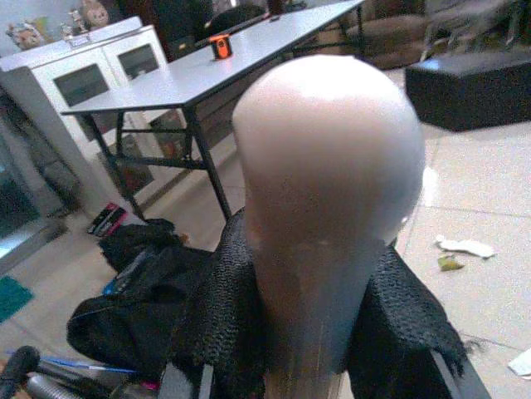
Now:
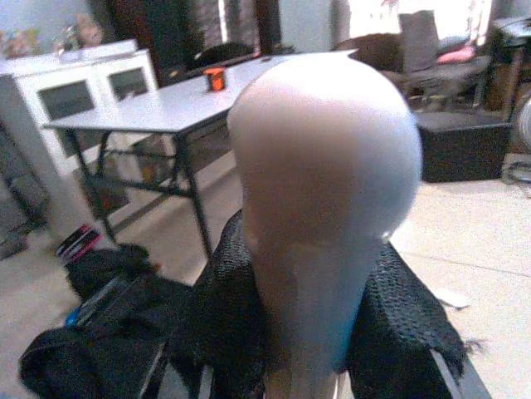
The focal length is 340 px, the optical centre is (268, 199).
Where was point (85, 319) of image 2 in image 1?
[121, 289]
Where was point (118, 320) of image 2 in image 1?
[150, 288]
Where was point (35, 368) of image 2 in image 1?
[80, 333]
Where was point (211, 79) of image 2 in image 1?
[218, 47]
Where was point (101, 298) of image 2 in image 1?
[133, 269]
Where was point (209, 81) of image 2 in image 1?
[216, 49]
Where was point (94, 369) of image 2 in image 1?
[131, 332]
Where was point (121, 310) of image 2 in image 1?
[152, 279]
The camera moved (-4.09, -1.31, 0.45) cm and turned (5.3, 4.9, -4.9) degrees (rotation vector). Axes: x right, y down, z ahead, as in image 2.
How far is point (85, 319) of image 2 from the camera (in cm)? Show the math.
Match in image 1: (121, 289)
Lens distortion: small
Without the rotation = (121, 289) rotated by (-5.3, -4.9, 4.9) degrees = (71, 313)
Disparity in x = 71 - 85 = -14 px
Pixels from centre = 71 - 268 = -197 px
Depth = (focal length * move right - pixels from centre * move ahead) / disparity = (340 * (-4.09) - (-197) * 0.45) / (-14) = (-1390.6 - (-88.65)) / (-14) = -1301.95 / (-14) = 93.0 cm
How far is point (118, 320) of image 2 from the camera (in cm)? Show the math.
Match in image 1: (150, 288)
Lens distortion: small
Without the rotation = (150, 288) rotated by (-5.3, -4.9, 4.9) degrees = (103, 314)
Disparity in x = 103 - 118 = -15 px
Pixels from centre = 103 - 268 = -165 px
Depth = (focal length * move right - pixels from centre * move ahead) / disparity = (340 * (-4.09) - (-165) * 0.45) / (-15) = (-1390.6 - (-74.25)) / (-15) = -1316.35 / (-15) = 87.8 cm
